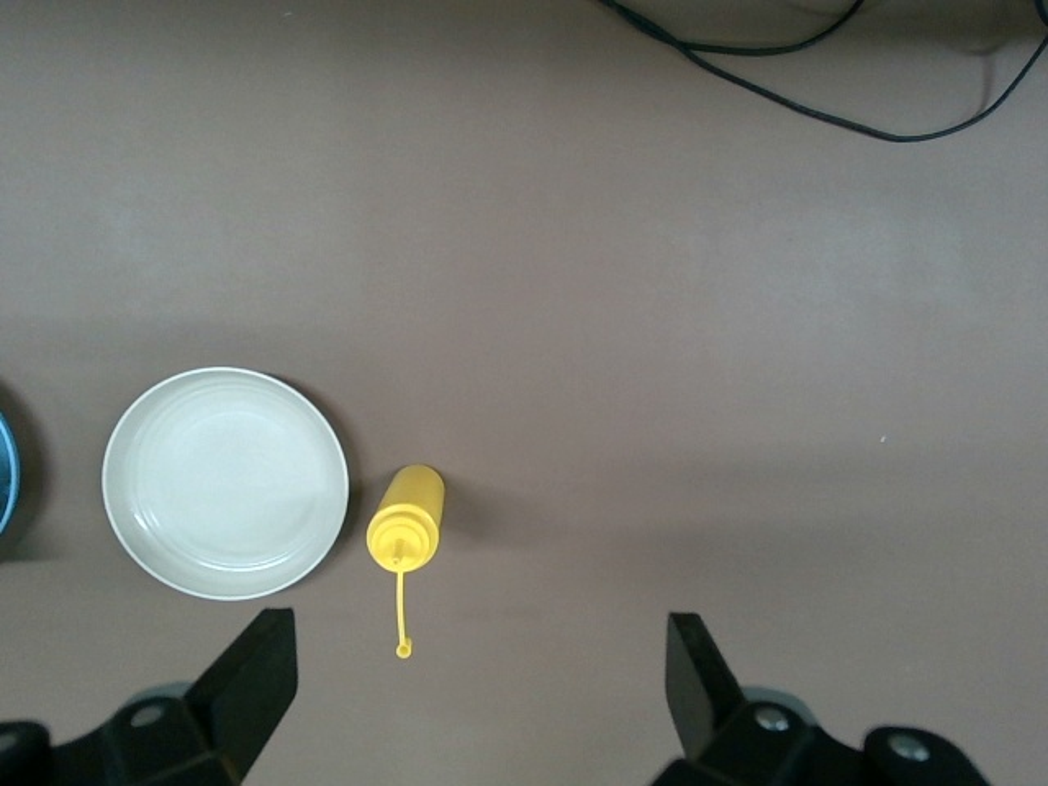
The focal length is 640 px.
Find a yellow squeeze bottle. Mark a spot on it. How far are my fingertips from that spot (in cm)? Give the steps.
Where the fingertips would meet: pixel (486, 626), depth ~ 16.4 cm
Yellow squeeze bottle: pixel (405, 524), depth ~ 41.5 cm
Ahead = object depth - fingertip depth = 41.5 - 16.4 = 25.1 cm
Right of the fingertips ~ -7.0 cm
Down from the fingertips ~ 2.5 cm
Total distance = sqrt(ahead**2 + right**2 + down**2) = sqrt(25.1**2 + (-7.0)**2 + 2.5**2) = 26.2 cm
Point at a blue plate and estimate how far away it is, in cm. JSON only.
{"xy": [9, 454], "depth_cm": 51.0}
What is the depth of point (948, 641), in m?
0.622
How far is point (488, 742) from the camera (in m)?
0.594
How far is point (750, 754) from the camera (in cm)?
9.5
